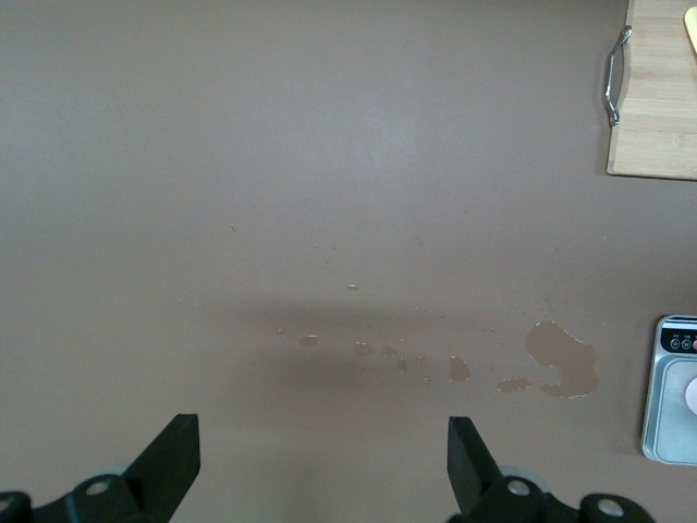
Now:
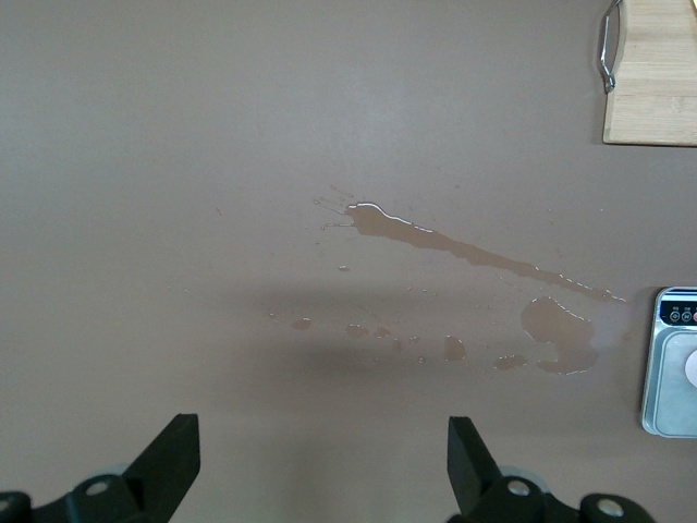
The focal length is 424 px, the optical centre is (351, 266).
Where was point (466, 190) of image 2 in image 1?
[475, 214]
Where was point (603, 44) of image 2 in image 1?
[608, 80]
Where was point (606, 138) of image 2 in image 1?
[609, 170]
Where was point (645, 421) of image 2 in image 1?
[645, 447]
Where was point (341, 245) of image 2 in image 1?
[351, 264]
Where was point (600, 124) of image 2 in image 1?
[604, 156]
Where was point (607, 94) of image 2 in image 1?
[611, 128]
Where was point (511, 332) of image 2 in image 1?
[515, 355]
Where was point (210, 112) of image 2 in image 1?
[229, 131]
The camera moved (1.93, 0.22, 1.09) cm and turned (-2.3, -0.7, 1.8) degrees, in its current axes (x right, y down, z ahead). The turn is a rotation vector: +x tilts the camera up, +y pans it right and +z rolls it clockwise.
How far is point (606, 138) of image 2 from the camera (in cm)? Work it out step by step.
Match in image 1: (609, 170)
Lens distortion: small
With the camera's turn undone = (609, 170) rotated by (2.3, 0.7, -1.8) degrees = (615, 143)
Disparity in x = 615 - 606 = 9 px, too small to triangulate
Depth by eye ≈ 51.7 cm
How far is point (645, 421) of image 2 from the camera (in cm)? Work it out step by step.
Match in image 1: (645, 447)
Lens distortion: small
With the camera's turn undone = (645, 447) rotated by (2.3, 0.7, -1.8) degrees = (653, 419)
Disparity in x = 653 - 645 = 8 px, too small to triangulate
Depth by eye ≈ 56.1 cm
